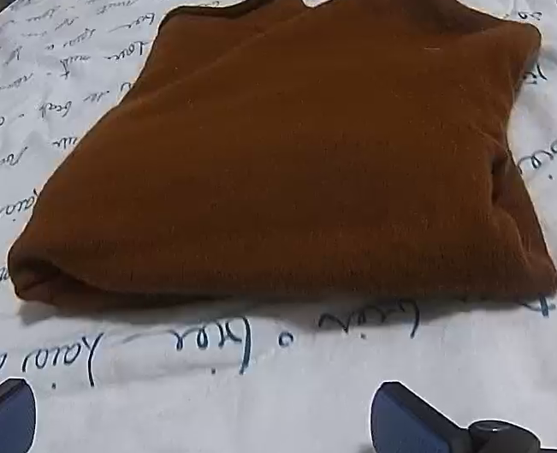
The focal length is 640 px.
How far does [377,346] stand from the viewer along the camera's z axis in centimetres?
20.2

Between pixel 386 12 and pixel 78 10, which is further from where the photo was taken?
pixel 78 10

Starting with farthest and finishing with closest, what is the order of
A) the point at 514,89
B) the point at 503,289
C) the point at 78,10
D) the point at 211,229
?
the point at 78,10
the point at 514,89
the point at 211,229
the point at 503,289

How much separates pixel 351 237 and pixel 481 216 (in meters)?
0.045

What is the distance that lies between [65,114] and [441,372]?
1.165ft

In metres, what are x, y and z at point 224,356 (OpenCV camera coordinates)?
(-0.018, 0.045, 0.218)

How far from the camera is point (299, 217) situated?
224 millimetres

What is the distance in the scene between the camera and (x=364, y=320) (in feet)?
0.696

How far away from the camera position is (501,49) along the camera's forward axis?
0.280 m

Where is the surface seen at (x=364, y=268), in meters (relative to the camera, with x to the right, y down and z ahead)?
(0.028, 0.014, 0.210)

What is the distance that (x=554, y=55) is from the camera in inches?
11.91

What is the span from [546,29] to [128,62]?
0.314 metres

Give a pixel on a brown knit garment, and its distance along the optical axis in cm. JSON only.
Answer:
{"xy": [299, 147], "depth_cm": 23.7}

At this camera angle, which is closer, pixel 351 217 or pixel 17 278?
pixel 351 217

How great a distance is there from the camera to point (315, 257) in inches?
8.54

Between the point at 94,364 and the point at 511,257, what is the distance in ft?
0.511

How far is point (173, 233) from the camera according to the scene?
0.237m

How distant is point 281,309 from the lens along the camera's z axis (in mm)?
227
